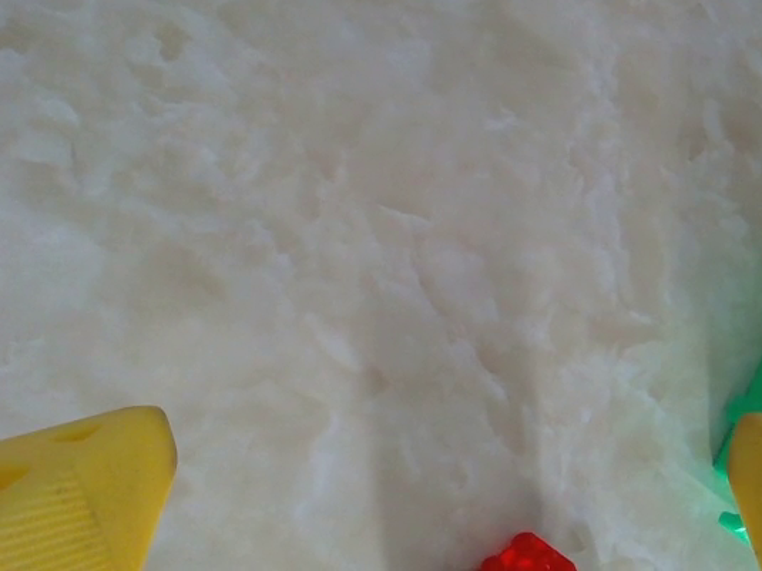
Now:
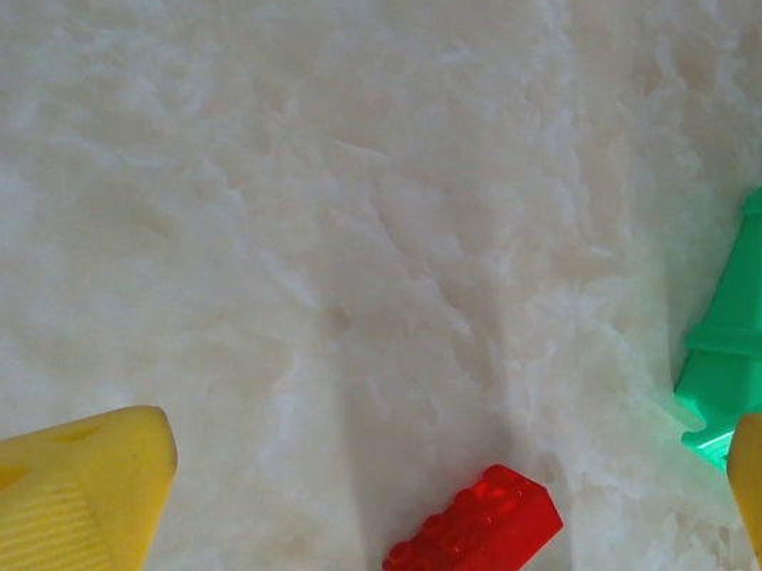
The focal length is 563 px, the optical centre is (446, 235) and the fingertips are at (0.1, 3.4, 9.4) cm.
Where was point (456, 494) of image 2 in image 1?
[483, 560]
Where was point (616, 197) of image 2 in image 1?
[657, 262]
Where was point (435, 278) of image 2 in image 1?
[471, 342]
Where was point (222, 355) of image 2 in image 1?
[264, 412]
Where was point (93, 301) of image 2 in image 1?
[148, 358]
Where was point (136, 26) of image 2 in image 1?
[202, 100]
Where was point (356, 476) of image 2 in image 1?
[386, 537]
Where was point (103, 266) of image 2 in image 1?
[159, 325]
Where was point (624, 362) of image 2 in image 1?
[660, 430]
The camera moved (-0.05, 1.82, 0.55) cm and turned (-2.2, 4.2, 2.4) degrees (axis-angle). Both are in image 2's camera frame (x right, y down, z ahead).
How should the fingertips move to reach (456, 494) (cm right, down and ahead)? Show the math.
Match in image 1: (483, 560)
Lens distortion: small
Without the rotation = (483, 560) rotated by (2.2, -4.2, -2.4) degrees = (454, 530)
Shift in y = 530 - 494 = 36 px
Pixels from centre = 530 - 235 = 295 px
Depth = (focal length * move down - pixels from centre * move ahead) / shift = (563 * 1.82 - 295 * 0.55) / 36 = (1024.66 - 162.25) / 36 = 862.41 / 36 = 24.0 cm
Right of the camera: about 0.4 cm
Down from the camera: about 11.2 cm
From the fingertips = (right, down, depth) - fingertips = (0.4, 11.2, 24.0) - (0.1, 3.4, 9.4) = (0.3, 7.8, 14.6) cm
Would closing now pinch that exact spot? no
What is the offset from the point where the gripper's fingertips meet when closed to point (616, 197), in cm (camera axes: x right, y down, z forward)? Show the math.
Match in image 1: (657, 262)
Lens distortion: small
Without the rotation = (657, 262) rotated by (2.2, -4.2, -2.4) degrees = (611, 232)
Shift in y = 232 - 197 = 35 px
Pixels from centre = 232 - 235 = -3 px
Depth = (focal length * move down - pixels from centre * move ahead) / shift = (563 * 1.82 - (-3) * 0.55) / 35 = (1024.66 - (-1.65)) / 35 = 1026.31 / 35 = 29.3 cm
Right of the camera = (x - centre x) * depth / focal length = (616 - 446) * 29.3 / 563 = 8.8 cm
Down from the camera = (y - centre y) * depth / focal length = (197 - 235) * 29.3 / 563 = -2.0 cm
From the fingertips = (right, down, depth) - fingertips = (8.8, -2.0, 29.3) - (0.1, 3.4, 9.4) = (8.7, -5.4, 19.9) cm
Would closing now pinch that exact spot? no
